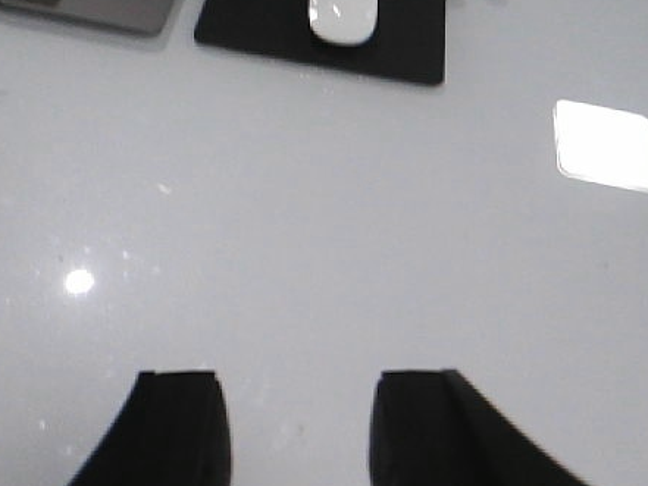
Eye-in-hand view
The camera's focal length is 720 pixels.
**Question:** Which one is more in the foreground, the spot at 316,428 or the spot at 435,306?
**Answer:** the spot at 316,428

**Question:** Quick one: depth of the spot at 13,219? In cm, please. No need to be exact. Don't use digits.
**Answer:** forty-five centimetres

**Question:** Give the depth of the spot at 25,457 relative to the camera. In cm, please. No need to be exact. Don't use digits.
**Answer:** thirty-seven centimetres

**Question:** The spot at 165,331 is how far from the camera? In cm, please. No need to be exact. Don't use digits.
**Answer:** forty-two centimetres

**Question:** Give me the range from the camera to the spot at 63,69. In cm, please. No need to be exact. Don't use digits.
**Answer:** fifty-three centimetres

